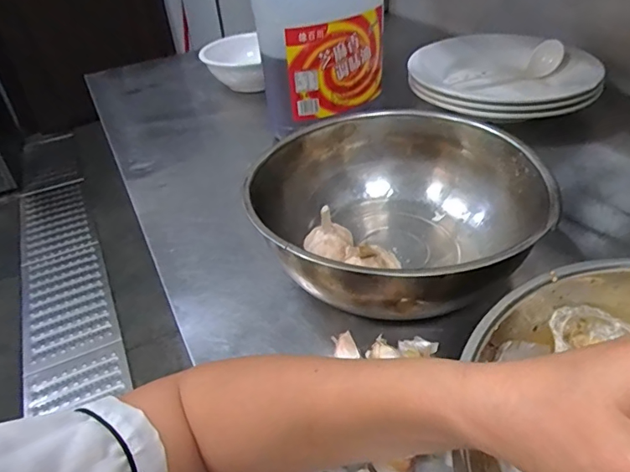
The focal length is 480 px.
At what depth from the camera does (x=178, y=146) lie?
2.638ft

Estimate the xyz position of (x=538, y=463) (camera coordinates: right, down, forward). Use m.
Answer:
(0.087, 0.089, 0.187)

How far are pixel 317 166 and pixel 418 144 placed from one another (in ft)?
0.410

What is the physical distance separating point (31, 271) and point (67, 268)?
0.484 feet

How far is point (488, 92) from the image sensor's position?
790 millimetres

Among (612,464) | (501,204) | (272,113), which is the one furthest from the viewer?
(272,113)

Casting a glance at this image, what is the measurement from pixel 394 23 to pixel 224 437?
131.5cm

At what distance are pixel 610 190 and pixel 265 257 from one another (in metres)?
0.438

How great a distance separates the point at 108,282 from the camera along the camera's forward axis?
188.8 centimetres

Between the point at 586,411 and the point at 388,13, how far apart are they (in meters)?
1.375

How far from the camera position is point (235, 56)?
0.995 meters

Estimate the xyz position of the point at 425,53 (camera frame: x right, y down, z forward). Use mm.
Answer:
(197, -327, 857)

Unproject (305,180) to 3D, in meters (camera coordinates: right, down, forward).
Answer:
(-0.011, -0.065, 0.555)

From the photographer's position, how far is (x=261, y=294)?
1.658 ft

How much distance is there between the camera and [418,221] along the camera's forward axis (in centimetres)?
57.2

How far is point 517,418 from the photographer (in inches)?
7.57

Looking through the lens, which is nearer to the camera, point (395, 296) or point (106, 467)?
point (106, 467)

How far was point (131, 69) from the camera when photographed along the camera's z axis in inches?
45.15

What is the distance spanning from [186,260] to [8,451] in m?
0.331

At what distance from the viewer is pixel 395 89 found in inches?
57.56

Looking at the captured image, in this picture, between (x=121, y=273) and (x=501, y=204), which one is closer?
(x=501, y=204)

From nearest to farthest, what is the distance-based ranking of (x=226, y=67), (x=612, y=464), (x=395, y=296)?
(x=612, y=464) → (x=395, y=296) → (x=226, y=67)

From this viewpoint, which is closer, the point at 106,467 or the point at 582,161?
the point at 106,467
